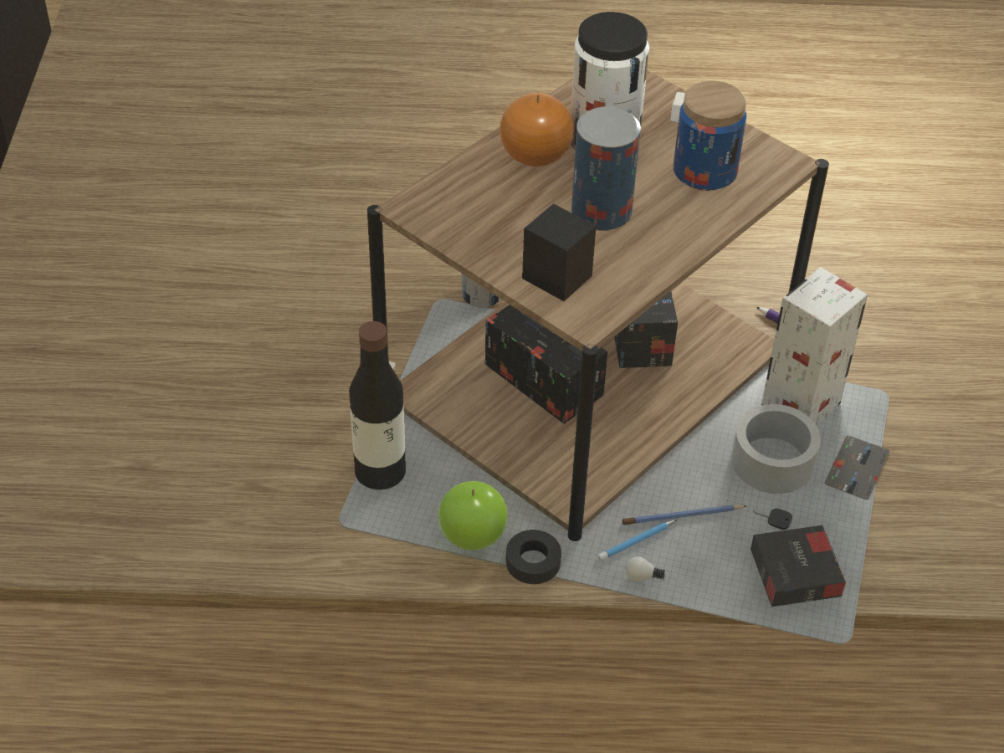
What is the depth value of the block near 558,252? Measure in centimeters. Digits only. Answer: 164
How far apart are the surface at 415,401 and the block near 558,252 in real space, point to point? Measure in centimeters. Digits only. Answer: 41
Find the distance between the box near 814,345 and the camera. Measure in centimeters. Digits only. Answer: 187
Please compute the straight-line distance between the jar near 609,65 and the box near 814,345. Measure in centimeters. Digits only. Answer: 40
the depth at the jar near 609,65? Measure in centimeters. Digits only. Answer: 174
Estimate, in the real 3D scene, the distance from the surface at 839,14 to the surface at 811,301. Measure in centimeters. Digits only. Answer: 89
